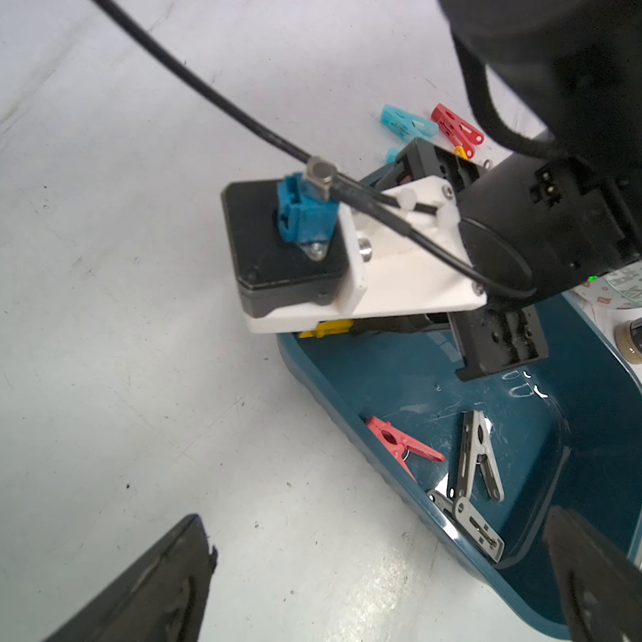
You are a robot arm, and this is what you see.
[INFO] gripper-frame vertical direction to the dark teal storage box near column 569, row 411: Down.
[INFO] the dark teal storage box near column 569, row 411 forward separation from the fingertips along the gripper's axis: 6.1 inches.
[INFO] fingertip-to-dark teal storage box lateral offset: Right 6.2 inches.
